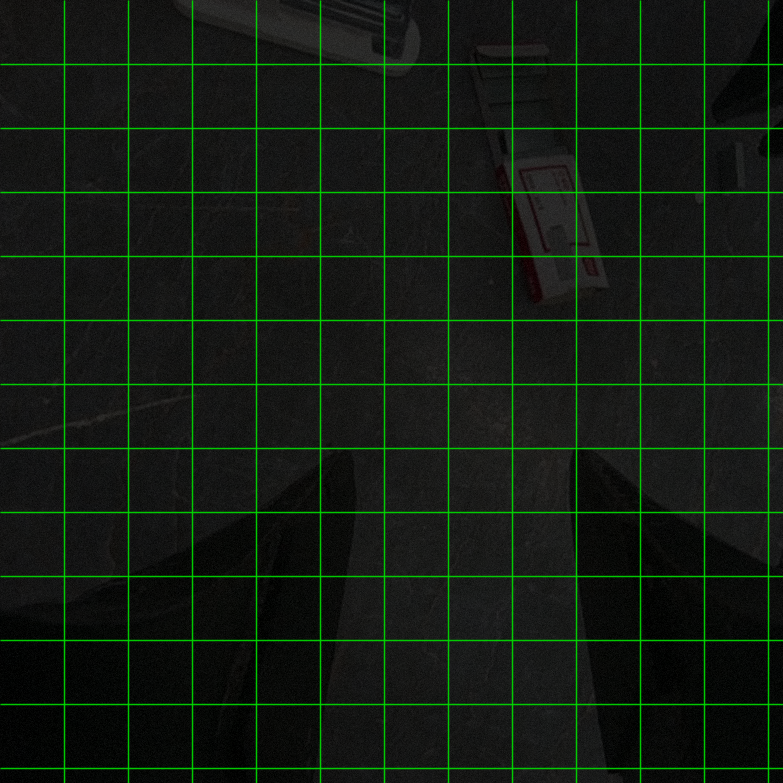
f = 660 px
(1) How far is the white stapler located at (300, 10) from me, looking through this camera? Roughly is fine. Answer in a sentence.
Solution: From where the picture was taken, the white stapler located at (300, 10) is about 27 centimeters away.
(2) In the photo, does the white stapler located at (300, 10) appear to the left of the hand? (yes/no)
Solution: Yes.
